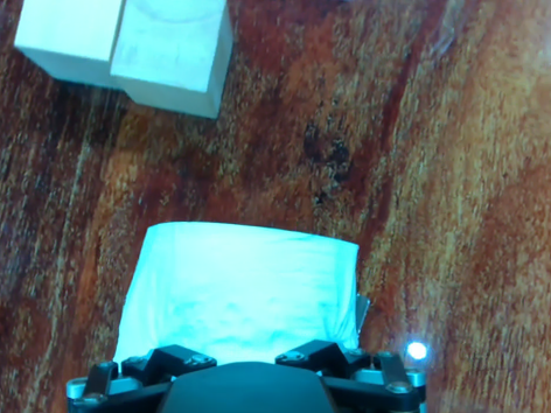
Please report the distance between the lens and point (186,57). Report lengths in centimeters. Maybe 31.2 cm.
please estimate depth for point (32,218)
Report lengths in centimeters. I'd estimate 36.4 cm.
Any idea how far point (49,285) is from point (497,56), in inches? I get 13.7 in.
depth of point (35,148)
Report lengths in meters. About 0.369 m from the camera.
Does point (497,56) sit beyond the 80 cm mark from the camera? no
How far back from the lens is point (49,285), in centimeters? Its depth is about 36.0 cm.
